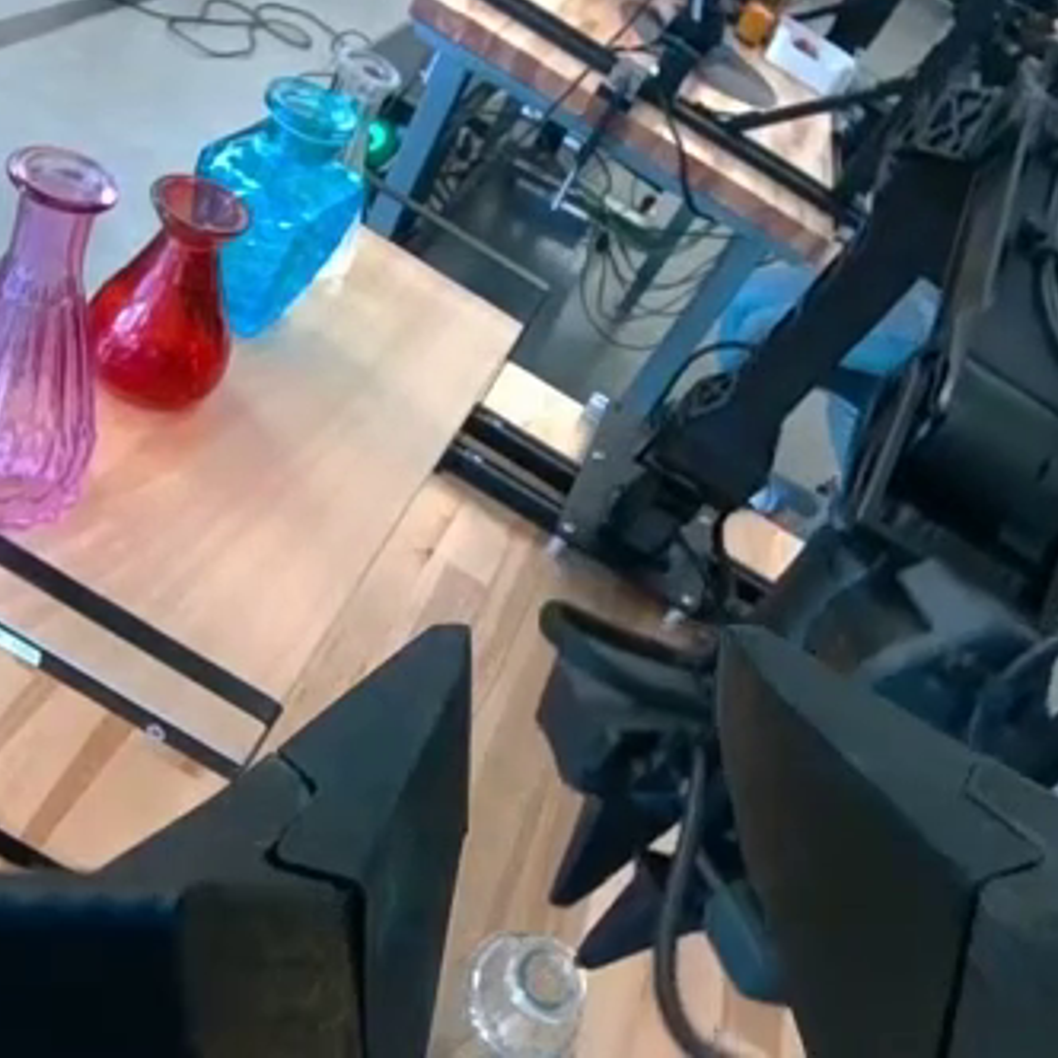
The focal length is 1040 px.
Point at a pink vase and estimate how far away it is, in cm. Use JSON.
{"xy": [4, 431], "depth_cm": 38.9}
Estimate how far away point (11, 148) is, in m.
2.291
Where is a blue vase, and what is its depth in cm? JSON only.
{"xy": [278, 164], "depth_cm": 50.4}
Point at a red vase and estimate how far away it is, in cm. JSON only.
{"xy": [160, 313], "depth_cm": 46.7}
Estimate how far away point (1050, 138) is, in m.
0.451
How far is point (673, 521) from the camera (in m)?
0.785
